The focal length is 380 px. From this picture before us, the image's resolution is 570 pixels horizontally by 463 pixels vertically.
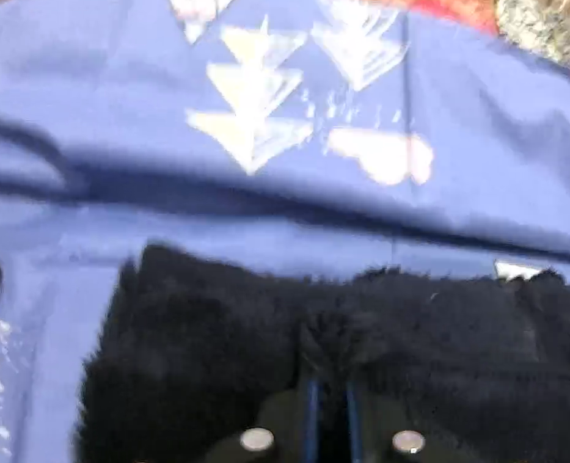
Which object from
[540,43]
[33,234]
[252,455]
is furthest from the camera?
[540,43]

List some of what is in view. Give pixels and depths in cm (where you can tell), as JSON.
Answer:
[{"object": "blue printed sheet", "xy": [139, 94], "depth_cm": 25.5}, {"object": "dark navy fleece garment", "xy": [445, 381]}]

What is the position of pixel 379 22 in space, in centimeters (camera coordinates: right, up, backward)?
(7.7, 18.8, -29.0)

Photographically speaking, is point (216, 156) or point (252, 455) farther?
point (216, 156)

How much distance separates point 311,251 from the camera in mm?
271

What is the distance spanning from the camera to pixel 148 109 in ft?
0.83

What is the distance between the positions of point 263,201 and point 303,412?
194 mm

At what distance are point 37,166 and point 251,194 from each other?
0.572 ft

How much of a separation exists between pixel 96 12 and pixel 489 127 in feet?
1.18

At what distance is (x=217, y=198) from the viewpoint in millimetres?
263

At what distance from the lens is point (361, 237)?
0.930ft

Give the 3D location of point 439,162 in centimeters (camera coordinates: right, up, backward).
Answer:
(11.9, 5.7, -27.4)

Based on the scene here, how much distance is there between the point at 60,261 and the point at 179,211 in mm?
99

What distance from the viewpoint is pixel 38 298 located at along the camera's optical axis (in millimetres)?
221

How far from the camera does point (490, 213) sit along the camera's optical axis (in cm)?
27.7

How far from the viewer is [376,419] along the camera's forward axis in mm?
82

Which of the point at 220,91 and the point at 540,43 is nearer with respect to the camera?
the point at 220,91

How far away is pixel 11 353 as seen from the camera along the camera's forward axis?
0.19 m
